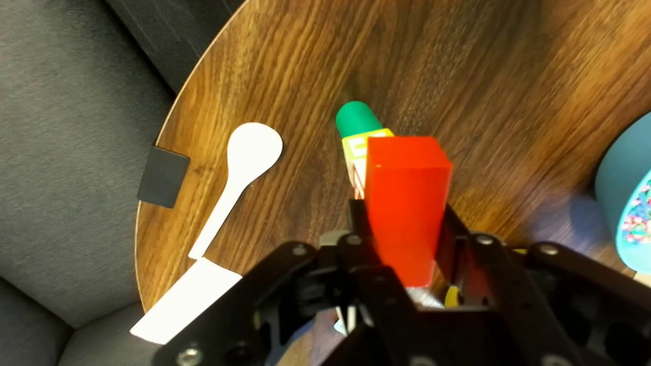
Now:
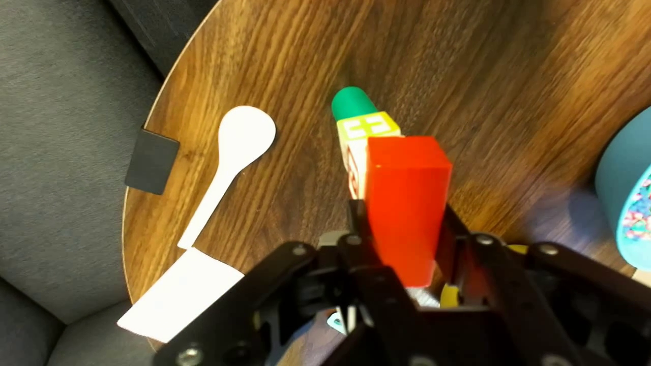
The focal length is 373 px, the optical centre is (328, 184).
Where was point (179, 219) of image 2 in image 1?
[189, 231]
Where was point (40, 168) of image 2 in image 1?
[47, 175]
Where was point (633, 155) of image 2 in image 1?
[631, 162]
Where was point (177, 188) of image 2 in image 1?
[188, 202]
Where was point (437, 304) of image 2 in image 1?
[439, 305]
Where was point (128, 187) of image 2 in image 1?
[140, 201]
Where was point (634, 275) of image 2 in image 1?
[636, 277]
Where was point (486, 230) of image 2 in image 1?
[488, 232]
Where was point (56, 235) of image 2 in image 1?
[63, 241]
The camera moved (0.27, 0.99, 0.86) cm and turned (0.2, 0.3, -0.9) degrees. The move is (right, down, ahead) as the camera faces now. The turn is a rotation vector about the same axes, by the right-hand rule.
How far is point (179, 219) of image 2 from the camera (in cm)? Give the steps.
Same point in image 1: (189, 231)
Lens distortion: small
Corrected for the turn = (189, 231) rotated by (-0.2, -0.3, 0.9) degrees = (186, 230)
Disparity in y = 230 - 219 = 11 px
Pixels from centre = 230 - 184 = 46 px
Depth = (focal length · move down - pixels from centre · move ahead) / disparity = (373 · 0.99 - 46 · 0.86) / 11 = (369.27 - 39.56) / 11 = 329.71 / 11 = 30.0 cm
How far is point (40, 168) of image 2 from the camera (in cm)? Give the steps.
Same point in image 1: (47, 175)
Lens distortion: small
Corrected for the turn = (47, 175) rotated by (-0.2, -0.3, 0.9) degrees = (44, 172)
Disparity in x = 44 - 40 = 4 px, too small to triangulate
Estimated depth ≈ 90.1 cm
